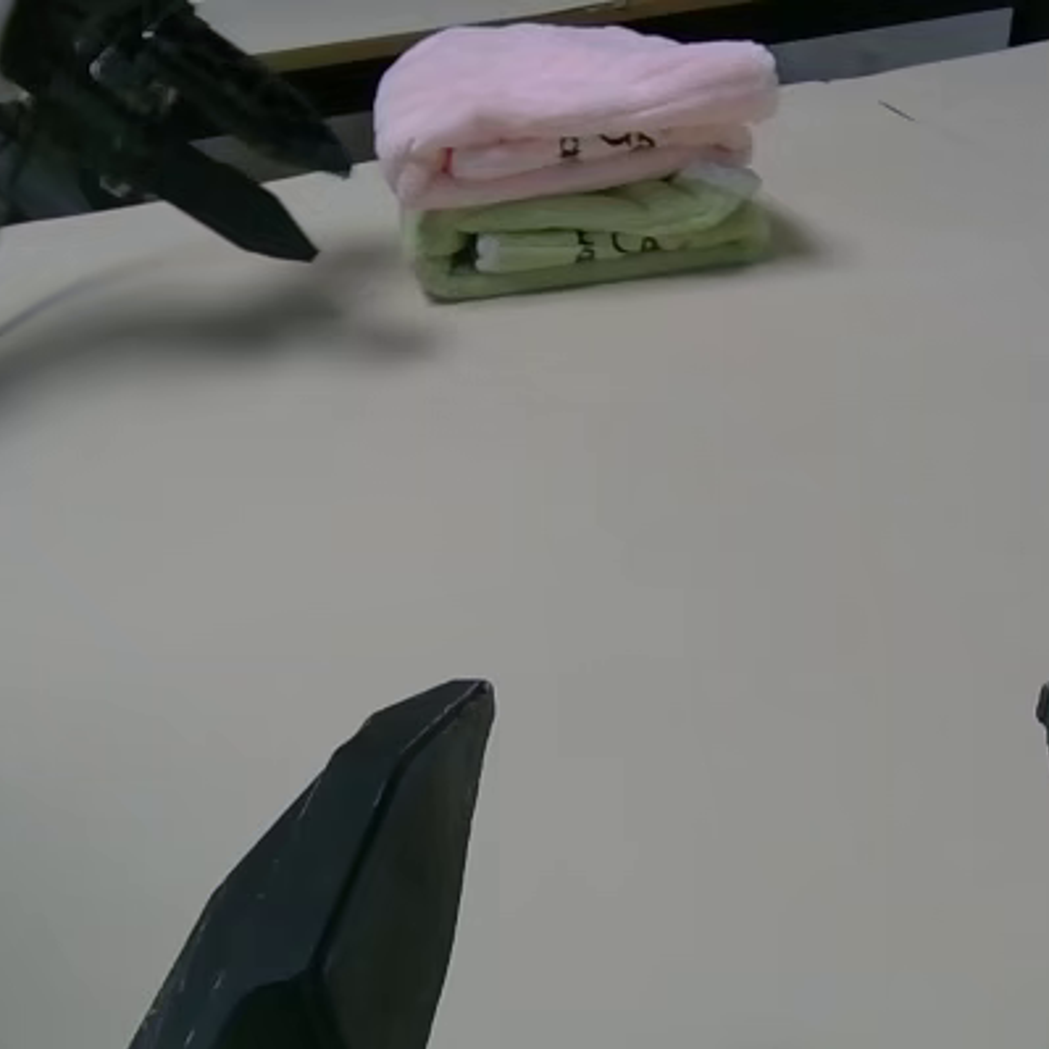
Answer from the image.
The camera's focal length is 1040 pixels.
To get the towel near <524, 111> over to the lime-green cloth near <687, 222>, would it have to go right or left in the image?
right
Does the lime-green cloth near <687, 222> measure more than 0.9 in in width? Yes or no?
Yes.
